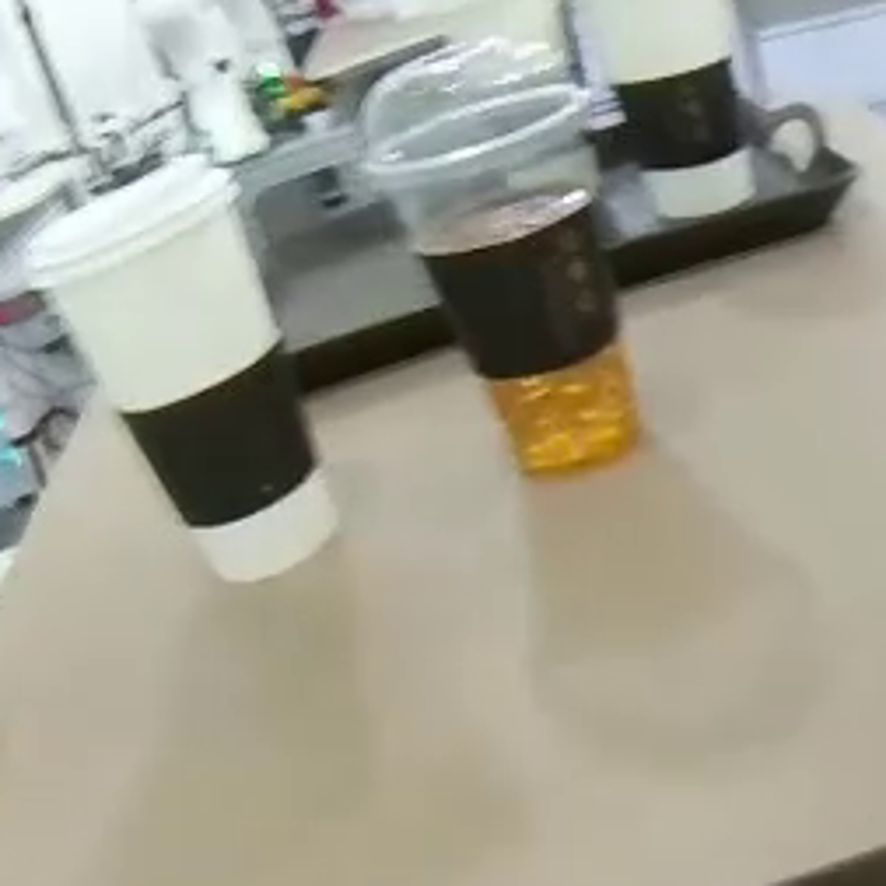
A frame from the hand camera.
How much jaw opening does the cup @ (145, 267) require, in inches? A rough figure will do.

3 inches.

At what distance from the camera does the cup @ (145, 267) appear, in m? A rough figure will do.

0.45 meters.

